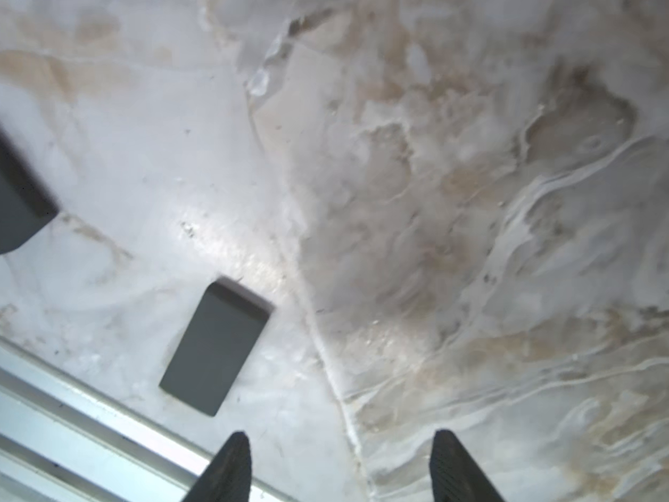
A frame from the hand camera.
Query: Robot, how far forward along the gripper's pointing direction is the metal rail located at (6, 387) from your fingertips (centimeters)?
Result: About 4.8cm.
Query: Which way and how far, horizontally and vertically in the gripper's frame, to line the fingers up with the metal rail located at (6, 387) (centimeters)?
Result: Left 14.5cm / down 3.1cm.
